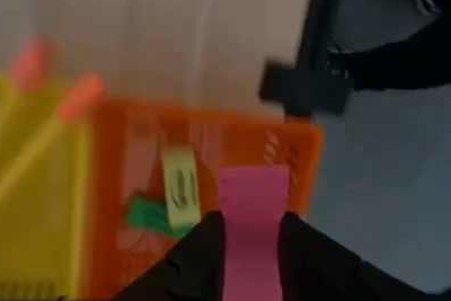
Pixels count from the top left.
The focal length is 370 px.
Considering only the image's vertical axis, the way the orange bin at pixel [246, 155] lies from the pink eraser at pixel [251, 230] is up.
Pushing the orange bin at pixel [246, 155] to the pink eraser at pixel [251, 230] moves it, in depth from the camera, closer
